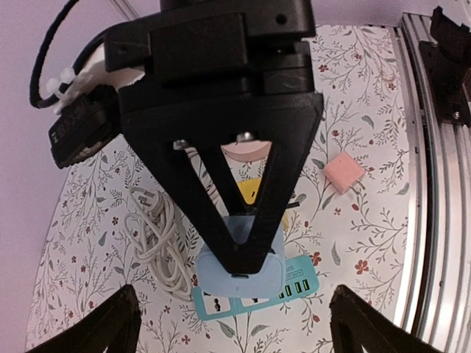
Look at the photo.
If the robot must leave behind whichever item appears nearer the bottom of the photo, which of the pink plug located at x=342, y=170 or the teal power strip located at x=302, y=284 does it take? The pink plug
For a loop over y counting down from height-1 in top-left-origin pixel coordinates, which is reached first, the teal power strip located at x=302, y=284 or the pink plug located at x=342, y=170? The teal power strip
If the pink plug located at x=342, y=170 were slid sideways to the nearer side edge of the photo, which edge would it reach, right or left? Right
